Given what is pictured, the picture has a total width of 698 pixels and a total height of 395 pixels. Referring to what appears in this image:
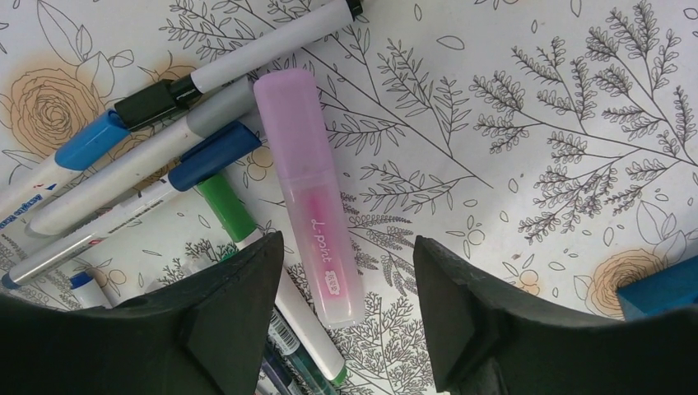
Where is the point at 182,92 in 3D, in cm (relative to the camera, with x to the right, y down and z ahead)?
(-6.7, -4.3, 14.0)

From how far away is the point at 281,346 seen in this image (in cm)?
17.7

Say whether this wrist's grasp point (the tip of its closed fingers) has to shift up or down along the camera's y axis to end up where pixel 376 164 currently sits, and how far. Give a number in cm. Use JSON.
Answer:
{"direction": "up", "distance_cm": 3.5}

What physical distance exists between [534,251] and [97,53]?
21.3cm

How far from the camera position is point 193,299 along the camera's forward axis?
0.266ft

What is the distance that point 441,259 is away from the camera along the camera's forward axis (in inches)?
4.39

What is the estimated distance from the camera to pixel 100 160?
0.16 metres

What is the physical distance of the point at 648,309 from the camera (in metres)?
0.16

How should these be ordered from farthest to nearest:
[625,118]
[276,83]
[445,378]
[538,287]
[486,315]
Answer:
1. [538,287]
2. [625,118]
3. [276,83]
4. [445,378]
5. [486,315]

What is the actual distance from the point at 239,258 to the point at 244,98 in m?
0.07

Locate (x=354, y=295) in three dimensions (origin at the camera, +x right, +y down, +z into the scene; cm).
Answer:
(0.2, 4.4, 16.5)

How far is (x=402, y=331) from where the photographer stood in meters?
0.18

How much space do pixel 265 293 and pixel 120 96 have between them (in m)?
0.10

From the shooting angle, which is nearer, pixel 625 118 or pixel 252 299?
pixel 252 299

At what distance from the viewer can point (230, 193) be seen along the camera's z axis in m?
0.16

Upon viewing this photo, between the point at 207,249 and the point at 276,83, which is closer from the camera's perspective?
the point at 276,83

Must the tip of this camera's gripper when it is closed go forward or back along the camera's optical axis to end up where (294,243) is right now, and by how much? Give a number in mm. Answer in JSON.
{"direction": "forward", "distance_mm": 20}

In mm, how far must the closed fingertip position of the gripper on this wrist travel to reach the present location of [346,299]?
30

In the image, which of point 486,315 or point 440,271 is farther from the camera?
point 440,271

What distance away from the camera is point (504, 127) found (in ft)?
0.51

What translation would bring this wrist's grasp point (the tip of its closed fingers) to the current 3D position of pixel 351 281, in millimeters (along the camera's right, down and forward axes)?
(3, 18, 13)

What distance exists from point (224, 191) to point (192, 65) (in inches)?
2.11

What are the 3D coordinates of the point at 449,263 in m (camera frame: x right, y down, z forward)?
(0.030, 0.019, 0.108)

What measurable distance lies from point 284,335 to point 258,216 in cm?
6.2

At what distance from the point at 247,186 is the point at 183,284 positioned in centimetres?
7.4

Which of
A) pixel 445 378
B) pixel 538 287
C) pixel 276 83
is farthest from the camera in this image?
pixel 538 287

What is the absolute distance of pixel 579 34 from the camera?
143 millimetres
